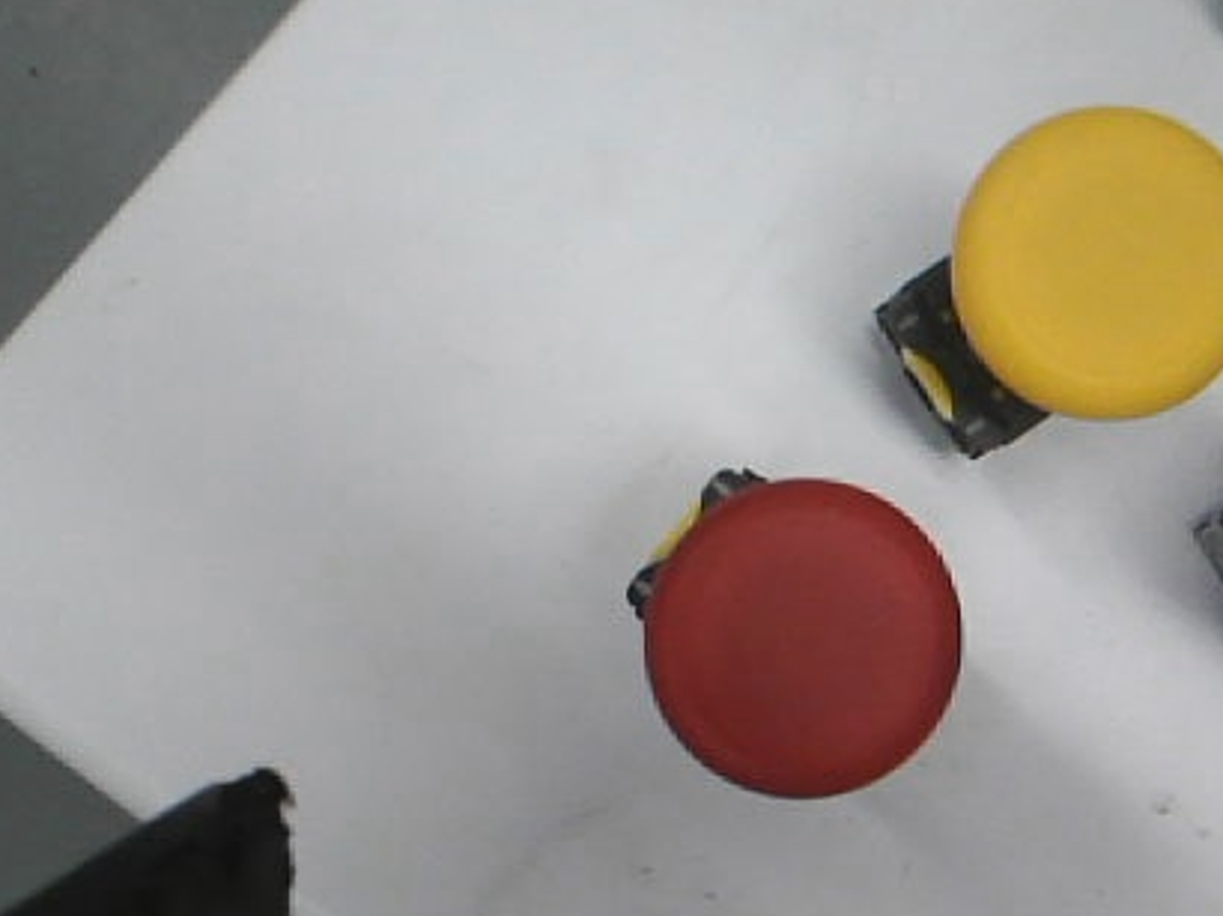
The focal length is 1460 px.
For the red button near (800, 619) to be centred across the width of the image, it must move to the left.
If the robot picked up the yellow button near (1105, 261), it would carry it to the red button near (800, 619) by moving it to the left in the frame.
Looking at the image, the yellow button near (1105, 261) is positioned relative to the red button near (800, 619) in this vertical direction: up.
